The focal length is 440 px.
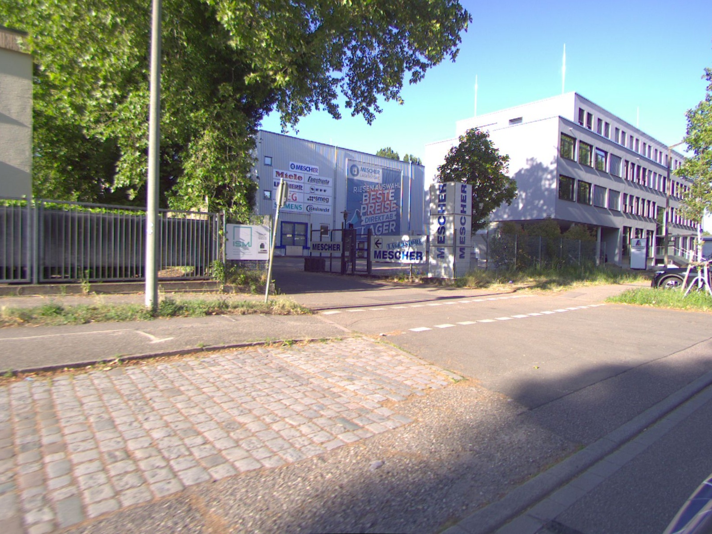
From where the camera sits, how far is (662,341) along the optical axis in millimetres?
7783

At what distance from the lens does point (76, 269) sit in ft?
37.5

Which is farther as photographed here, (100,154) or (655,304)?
(100,154)

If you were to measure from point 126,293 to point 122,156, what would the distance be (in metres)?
14.7

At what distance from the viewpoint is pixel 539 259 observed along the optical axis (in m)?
23.3

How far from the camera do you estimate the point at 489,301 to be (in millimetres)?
13168

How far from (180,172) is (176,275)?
5364mm

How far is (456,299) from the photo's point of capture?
13.4 m

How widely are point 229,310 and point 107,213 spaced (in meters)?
4.75

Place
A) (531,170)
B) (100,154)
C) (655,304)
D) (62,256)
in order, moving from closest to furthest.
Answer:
1. (62,256)
2. (655,304)
3. (100,154)
4. (531,170)

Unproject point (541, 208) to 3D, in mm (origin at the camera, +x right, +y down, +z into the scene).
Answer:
(15885, -4799, 37481)

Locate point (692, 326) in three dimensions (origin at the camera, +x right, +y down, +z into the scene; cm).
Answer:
(748, 127, 975)

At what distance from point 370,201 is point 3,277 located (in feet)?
146

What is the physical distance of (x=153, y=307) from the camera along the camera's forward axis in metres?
7.97

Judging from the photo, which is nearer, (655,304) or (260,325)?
(260,325)

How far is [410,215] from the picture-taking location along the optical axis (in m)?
57.0

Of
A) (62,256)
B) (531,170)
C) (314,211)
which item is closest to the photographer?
(62,256)

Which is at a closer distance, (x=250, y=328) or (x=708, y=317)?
(x=250, y=328)

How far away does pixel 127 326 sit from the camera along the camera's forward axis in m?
6.78

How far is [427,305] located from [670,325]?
5.45 metres

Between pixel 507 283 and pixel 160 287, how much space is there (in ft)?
45.3

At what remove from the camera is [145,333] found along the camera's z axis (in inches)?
248

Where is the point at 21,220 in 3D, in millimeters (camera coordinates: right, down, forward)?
(-7384, -994, 9845)
